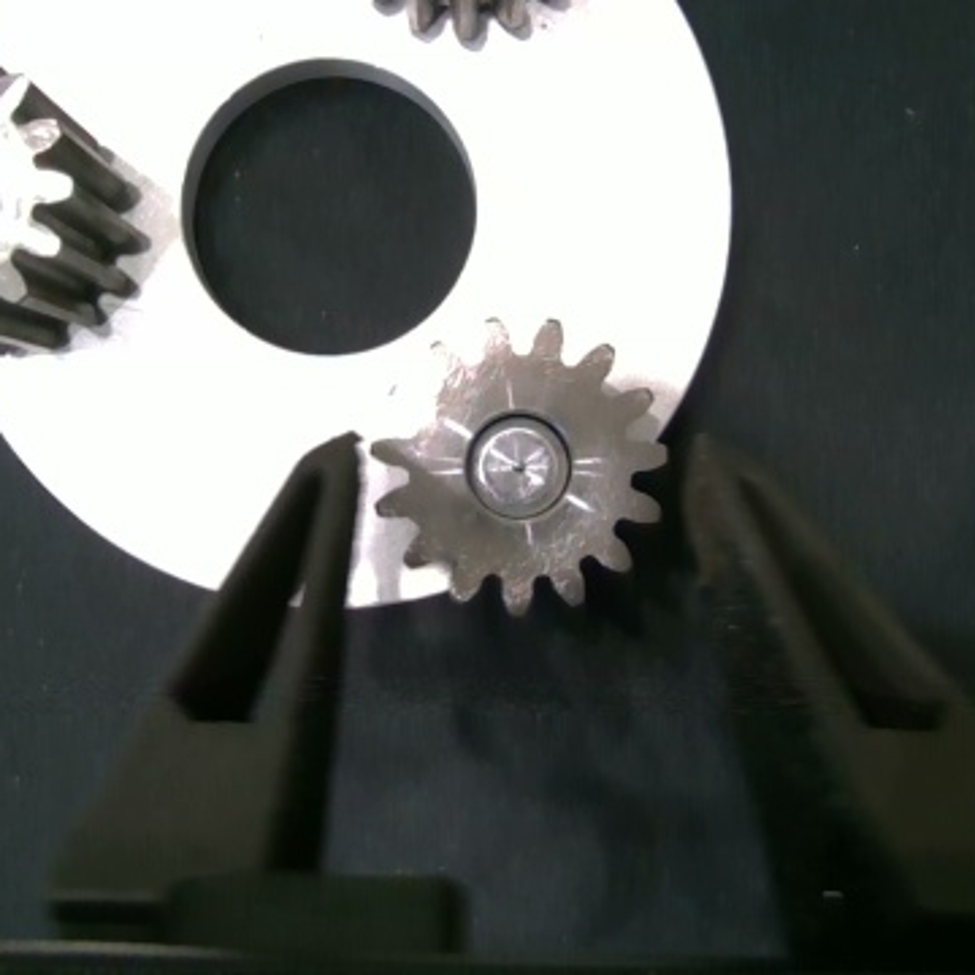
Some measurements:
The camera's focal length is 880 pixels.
Where along the depth axis is the white carrier disc at (654, 163), counting from the camera (centimetres)? A rough figure will do. Reply in plain English. The white carrier disc at (654, 163) has a depth from the camera of 15cm.
Guess how far the carrier pin at (521, 467) is from the lens. Answer in centimetres. A rough figure will do. Reply in plain English. From the lens, the carrier pin at (521, 467) is about 13cm away.
